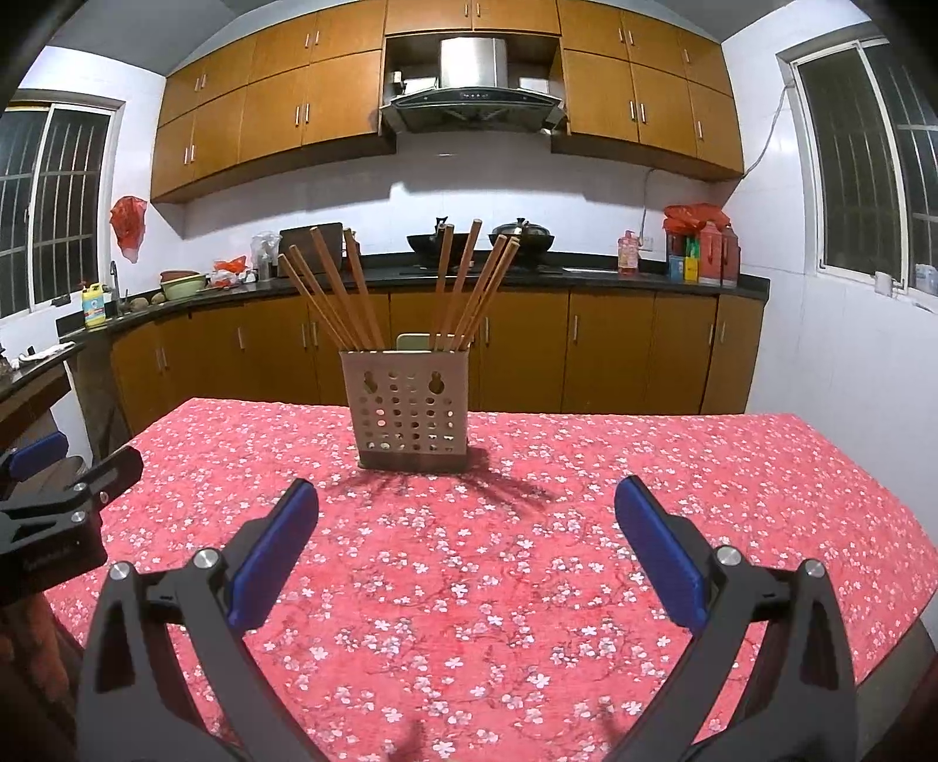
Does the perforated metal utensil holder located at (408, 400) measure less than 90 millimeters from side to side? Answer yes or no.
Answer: No
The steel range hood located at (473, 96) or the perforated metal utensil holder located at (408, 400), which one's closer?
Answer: perforated metal utensil holder
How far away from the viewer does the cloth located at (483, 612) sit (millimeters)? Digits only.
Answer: 223
